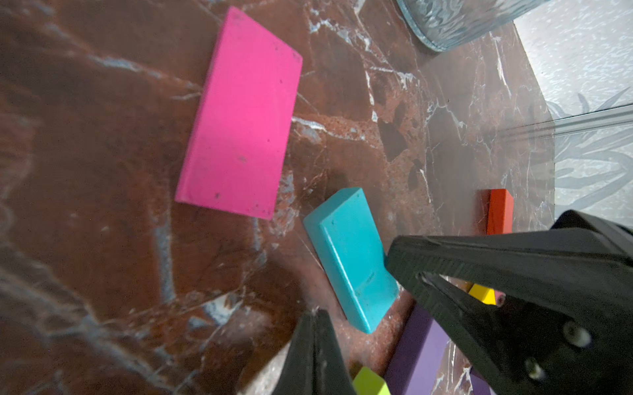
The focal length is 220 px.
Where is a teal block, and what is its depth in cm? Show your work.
Pixel: (339, 225)
Edges: (329, 198), (382, 317)
Span in pixels = sqrt((382 - 329)^2 + (317 - 198)^2) = 130 px
Real span ≈ 6.2 cm
Distance = focal length * real span / span in pixels = 220 * 6.2 / 130 = 10.5 cm
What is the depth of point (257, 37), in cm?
7.5
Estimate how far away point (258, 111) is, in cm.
7.5
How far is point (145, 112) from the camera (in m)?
0.07
